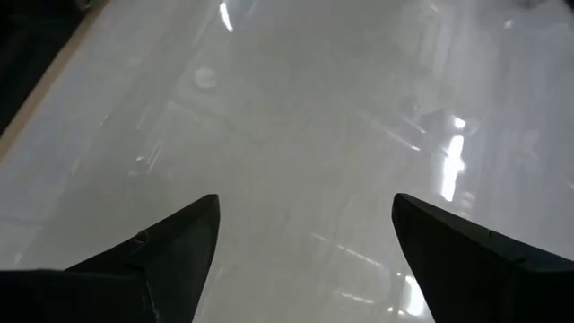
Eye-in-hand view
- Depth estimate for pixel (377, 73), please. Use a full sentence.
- From the lens, pixel (377, 73) is about 26.1 centimeters away.
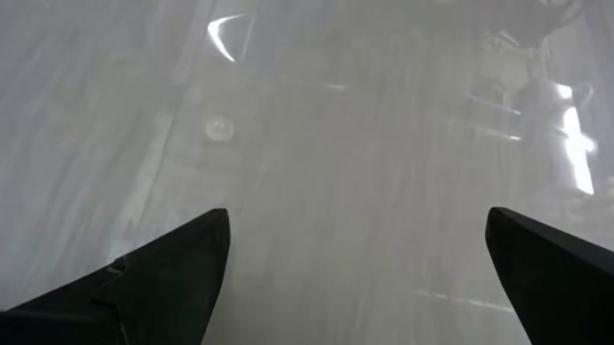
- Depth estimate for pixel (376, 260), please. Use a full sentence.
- From the lens, pixel (376, 260) is about 14.6 centimeters away.
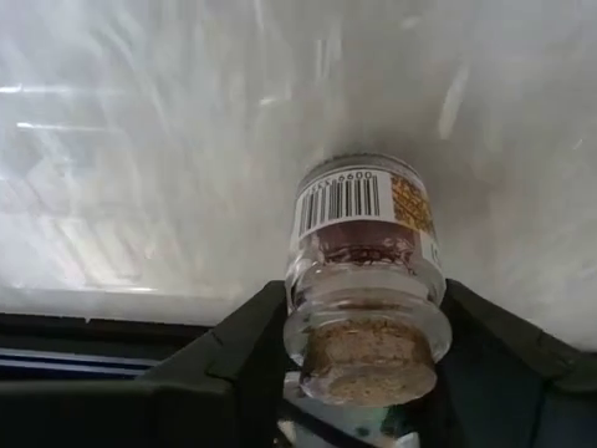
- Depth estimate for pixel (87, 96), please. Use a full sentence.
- From the lens, pixel (87, 96) is about 11.8 centimeters away.
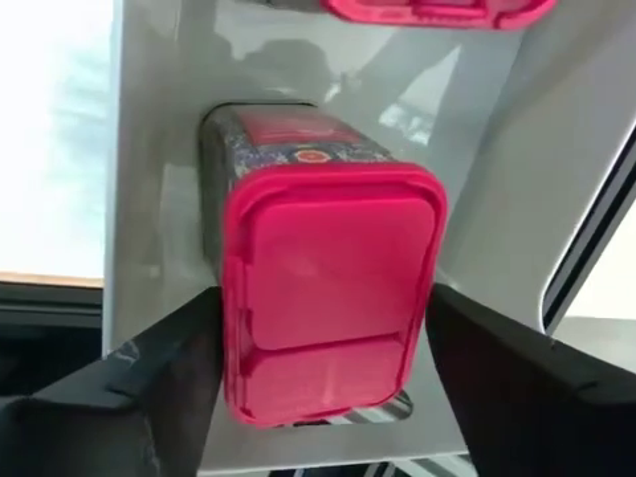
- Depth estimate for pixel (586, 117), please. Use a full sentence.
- From the lens, pixel (586, 117) is about 15.1 centimeters away.
